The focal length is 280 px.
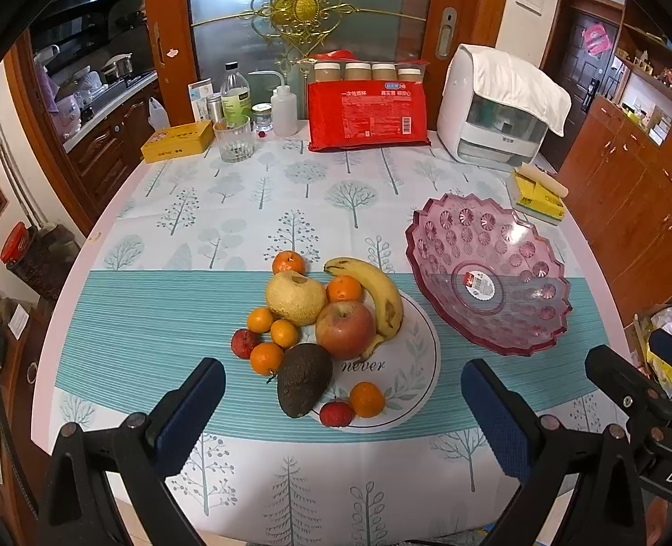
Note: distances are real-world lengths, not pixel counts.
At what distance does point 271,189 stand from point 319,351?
34.1 centimetres

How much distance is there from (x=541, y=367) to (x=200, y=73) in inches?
39.53

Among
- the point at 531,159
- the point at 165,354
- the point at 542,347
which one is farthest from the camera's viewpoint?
the point at 531,159

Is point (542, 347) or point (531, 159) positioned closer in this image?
point (542, 347)

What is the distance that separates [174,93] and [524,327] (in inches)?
38.88

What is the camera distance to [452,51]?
1.694 feet

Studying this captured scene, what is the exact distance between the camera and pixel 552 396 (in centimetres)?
29.2

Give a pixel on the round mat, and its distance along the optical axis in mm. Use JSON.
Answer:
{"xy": [401, 374], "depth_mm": 321}

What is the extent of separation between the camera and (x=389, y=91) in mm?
516

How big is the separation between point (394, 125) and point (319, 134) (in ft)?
0.56

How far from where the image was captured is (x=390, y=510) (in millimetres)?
223

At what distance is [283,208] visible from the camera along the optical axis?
0.47 meters

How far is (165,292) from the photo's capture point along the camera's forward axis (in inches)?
14.55

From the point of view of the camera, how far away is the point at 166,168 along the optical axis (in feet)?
1.83

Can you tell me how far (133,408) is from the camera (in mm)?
266

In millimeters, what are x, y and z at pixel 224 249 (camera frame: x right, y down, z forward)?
(-175, -38, 420)

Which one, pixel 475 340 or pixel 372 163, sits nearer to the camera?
pixel 475 340

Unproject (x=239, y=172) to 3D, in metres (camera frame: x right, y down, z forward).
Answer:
(-0.202, -0.210, 0.538)
